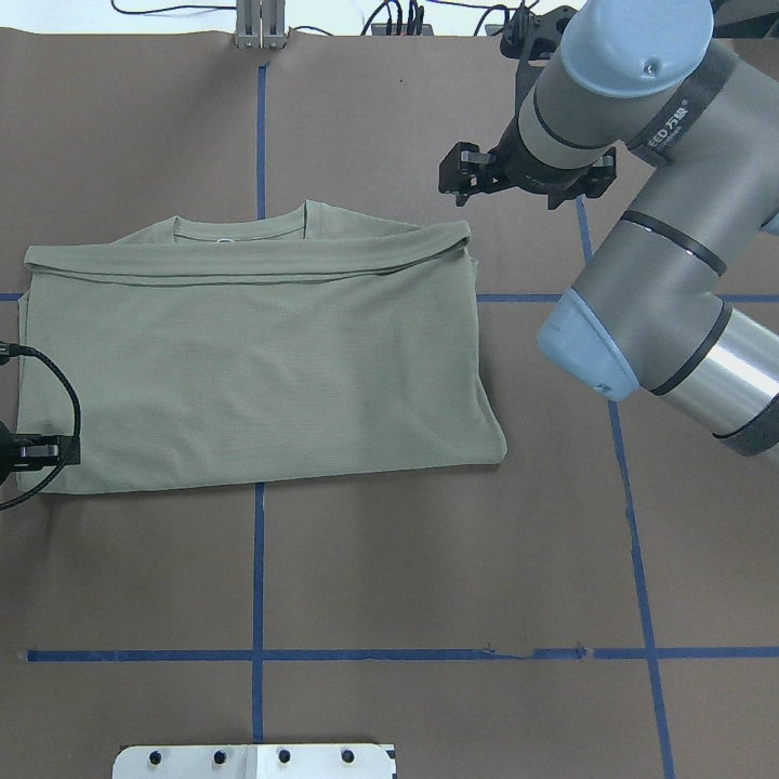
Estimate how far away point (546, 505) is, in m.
0.816
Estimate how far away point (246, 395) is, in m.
0.842
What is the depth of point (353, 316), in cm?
87.9
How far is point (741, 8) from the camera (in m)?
1.126
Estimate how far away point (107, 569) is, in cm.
78.7
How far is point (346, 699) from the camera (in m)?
0.743
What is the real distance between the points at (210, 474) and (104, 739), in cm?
27.6
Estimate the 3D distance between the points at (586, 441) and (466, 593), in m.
0.219
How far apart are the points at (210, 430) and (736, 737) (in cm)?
60.4
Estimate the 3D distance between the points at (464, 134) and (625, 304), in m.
0.569
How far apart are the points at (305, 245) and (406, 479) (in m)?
0.302
